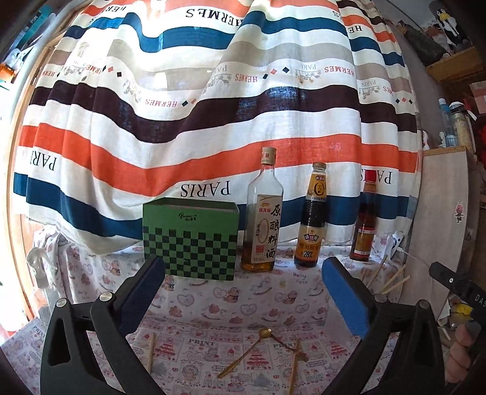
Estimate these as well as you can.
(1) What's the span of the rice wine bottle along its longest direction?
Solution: 25.9 cm
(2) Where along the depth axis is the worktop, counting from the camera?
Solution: 35.9 cm
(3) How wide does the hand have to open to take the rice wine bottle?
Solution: 7.0 cm
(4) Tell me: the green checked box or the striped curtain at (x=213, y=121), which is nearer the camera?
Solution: the green checked box
